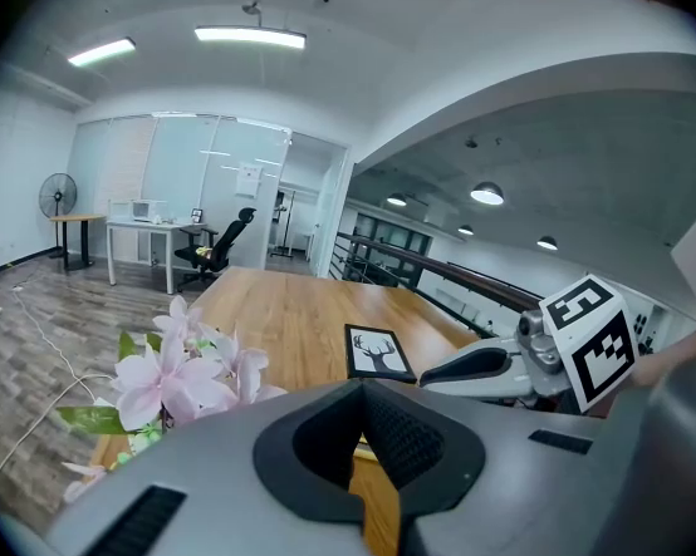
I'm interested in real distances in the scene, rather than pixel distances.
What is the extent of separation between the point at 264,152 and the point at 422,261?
2857 millimetres

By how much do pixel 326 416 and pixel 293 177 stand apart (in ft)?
16.443

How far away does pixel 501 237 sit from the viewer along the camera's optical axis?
415.6 centimetres

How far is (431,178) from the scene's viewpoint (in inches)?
172.65

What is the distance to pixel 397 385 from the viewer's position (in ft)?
0.300

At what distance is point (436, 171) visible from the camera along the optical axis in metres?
3.938

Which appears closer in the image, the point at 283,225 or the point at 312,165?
the point at 312,165

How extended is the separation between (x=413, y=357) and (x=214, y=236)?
3.224 m

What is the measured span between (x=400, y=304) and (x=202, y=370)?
2.705ft

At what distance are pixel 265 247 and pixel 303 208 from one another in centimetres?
248.8

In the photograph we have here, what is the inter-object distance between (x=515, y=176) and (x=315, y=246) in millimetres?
4290

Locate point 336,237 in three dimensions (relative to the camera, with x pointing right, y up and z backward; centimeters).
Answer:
(-21.1, 70.7, -329.2)

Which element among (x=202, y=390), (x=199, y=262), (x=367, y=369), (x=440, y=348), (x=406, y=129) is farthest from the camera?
(x=199, y=262)

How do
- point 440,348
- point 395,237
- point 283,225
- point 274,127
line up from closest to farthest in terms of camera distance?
point 440,348, point 274,127, point 283,225, point 395,237

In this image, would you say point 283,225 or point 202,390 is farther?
point 283,225

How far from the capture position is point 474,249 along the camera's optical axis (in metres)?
5.256

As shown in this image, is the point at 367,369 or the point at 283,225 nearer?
the point at 367,369

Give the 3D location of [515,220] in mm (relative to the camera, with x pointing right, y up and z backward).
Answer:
(4281, 1571, -3795)

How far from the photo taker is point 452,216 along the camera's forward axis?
5.119m

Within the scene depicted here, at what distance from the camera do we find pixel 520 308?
59.8 cm

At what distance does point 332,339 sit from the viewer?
1.542 feet

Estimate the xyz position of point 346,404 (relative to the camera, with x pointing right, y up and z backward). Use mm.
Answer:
(-2, -63, -83)

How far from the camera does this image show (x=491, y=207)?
164.99 inches
